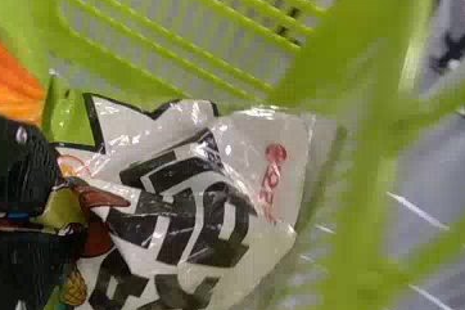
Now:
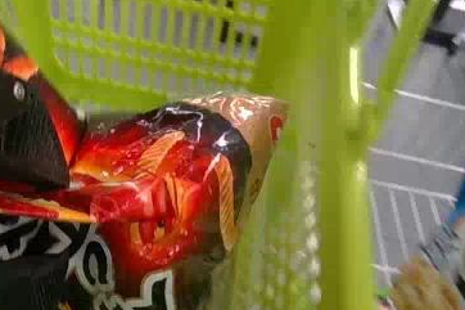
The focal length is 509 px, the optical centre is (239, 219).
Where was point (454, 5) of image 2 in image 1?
out of view
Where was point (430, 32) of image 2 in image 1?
out of view
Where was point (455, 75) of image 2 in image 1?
out of view
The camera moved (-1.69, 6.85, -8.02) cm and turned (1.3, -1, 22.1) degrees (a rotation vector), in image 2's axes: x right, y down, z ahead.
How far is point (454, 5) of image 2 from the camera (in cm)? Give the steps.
Match in image 1: out of view, so can't triangulate
Depth ≈ 259.4 cm
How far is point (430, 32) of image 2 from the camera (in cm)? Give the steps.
Match in image 1: out of view, so can't triangulate
Depth ≈ 233.8 cm
